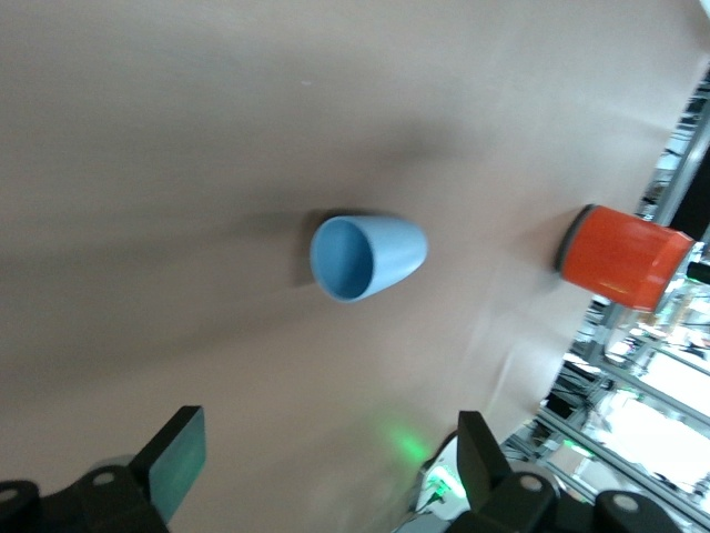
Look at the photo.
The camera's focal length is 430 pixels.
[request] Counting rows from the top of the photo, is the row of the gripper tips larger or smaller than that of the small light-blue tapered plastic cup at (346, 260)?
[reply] larger
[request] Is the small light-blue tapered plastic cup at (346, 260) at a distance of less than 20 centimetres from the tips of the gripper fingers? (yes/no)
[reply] no
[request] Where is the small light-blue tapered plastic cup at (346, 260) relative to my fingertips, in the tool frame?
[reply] left 0.2 centimetres, up 5.0 centimetres and forward 26.3 centimetres
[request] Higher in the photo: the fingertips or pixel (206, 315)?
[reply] pixel (206, 315)
